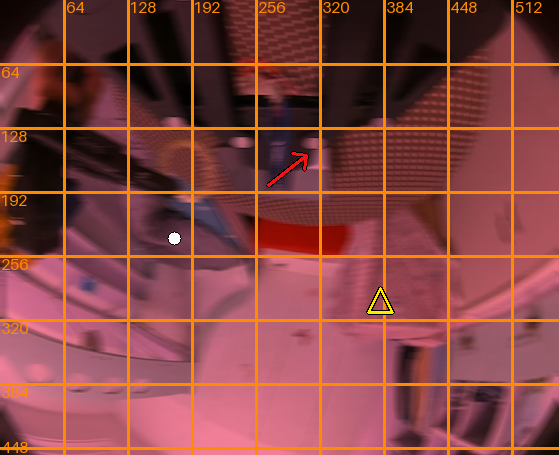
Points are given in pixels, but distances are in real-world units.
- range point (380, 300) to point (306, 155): 0.883 m
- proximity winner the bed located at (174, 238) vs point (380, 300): point (380, 300)
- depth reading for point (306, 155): 0.089 m
